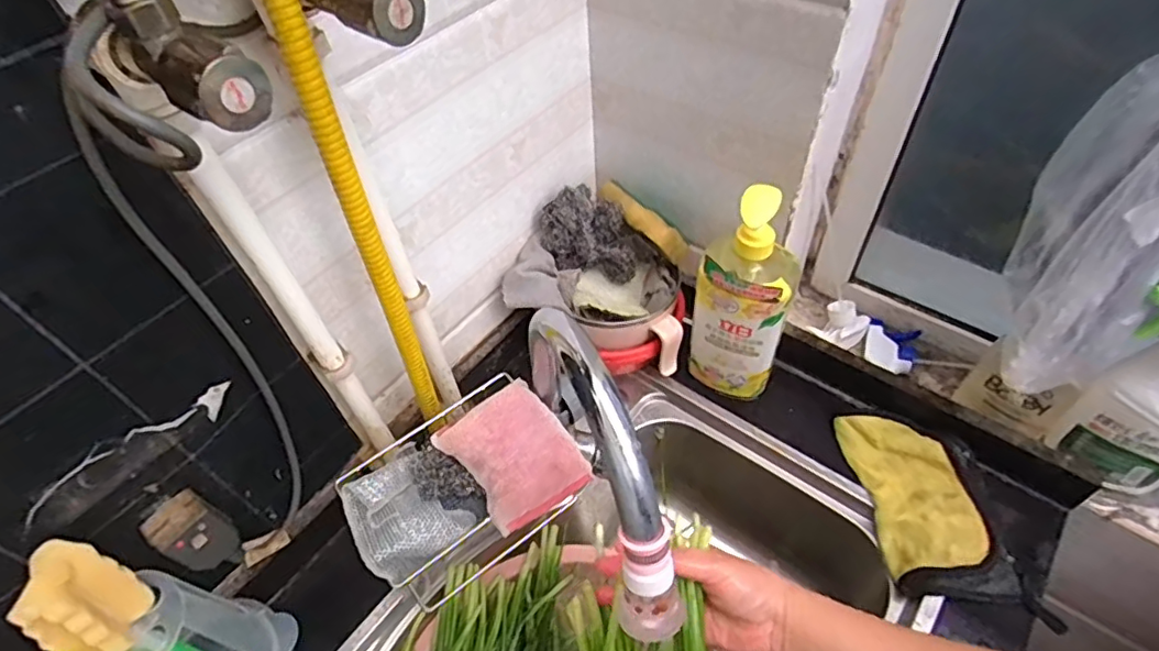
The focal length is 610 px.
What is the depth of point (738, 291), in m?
0.611
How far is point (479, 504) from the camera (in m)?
0.480
